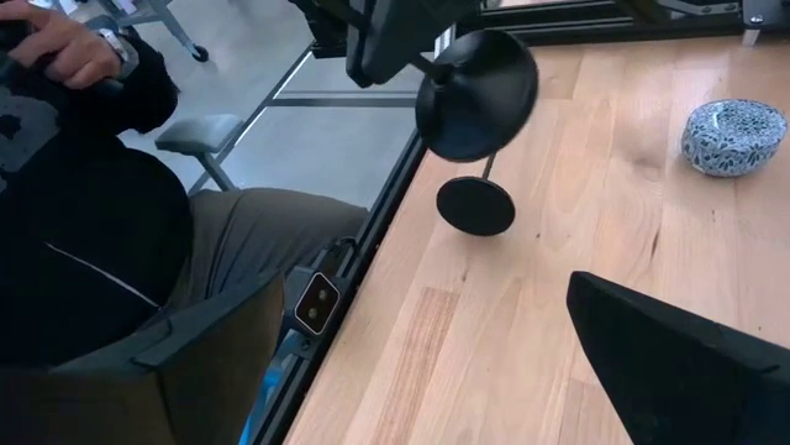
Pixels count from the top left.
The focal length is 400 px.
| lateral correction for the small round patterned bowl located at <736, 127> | Right. |
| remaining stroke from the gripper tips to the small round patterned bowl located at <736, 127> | 8.5 in. |
